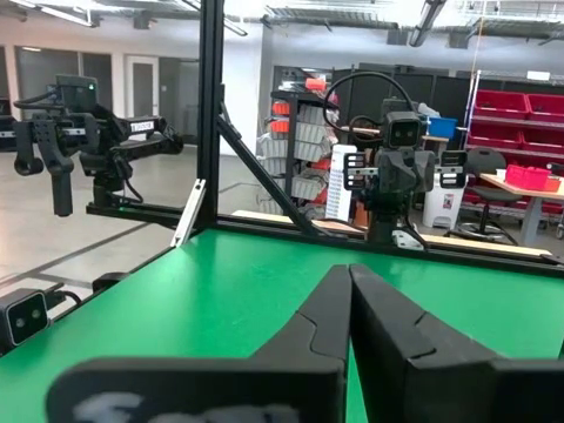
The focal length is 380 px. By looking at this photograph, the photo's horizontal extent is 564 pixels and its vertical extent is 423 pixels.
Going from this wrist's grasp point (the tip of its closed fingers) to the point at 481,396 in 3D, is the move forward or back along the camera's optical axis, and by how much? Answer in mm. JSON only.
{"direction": "back", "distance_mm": 71}

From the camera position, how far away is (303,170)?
3.062 meters

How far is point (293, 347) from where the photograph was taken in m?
0.060

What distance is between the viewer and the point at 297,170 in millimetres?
3039

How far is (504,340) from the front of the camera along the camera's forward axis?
45.6 cm

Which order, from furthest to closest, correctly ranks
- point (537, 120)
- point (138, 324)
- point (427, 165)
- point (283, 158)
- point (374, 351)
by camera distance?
point (537, 120), point (283, 158), point (427, 165), point (138, 324), point (374, 351)

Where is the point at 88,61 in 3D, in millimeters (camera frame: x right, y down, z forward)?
(-2186, -1705, 4463)

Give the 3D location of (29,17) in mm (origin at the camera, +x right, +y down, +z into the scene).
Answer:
(-2789, -2164, 4409)

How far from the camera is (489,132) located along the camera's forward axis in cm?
389.1

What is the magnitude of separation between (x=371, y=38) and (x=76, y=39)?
334.6cm

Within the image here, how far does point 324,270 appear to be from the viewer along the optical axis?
63.2cm

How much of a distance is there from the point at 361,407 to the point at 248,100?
14.311 ft

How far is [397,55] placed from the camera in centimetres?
433.9

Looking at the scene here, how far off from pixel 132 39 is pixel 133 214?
4202 mm

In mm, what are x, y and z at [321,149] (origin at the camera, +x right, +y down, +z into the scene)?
(302, -465, 2851)

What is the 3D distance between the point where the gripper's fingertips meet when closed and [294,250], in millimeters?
610

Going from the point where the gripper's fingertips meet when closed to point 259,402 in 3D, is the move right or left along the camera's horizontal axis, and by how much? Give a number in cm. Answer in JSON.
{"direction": "left", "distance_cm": 2.1}

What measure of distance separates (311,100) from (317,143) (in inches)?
12.61

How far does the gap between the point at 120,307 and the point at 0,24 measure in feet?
17.730

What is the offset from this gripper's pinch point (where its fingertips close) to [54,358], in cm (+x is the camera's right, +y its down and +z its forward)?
(-23.7, 12.3, 27.2)

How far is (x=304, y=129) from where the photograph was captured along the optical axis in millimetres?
2826

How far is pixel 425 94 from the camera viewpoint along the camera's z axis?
396.4 centimetres

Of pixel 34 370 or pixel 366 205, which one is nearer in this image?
pixel 34 370

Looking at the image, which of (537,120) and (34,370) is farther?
(537,120)

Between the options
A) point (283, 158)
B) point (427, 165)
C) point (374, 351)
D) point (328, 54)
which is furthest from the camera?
point (328, 54)

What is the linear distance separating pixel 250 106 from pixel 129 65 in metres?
1.428

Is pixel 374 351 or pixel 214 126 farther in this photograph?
pixel 214 126
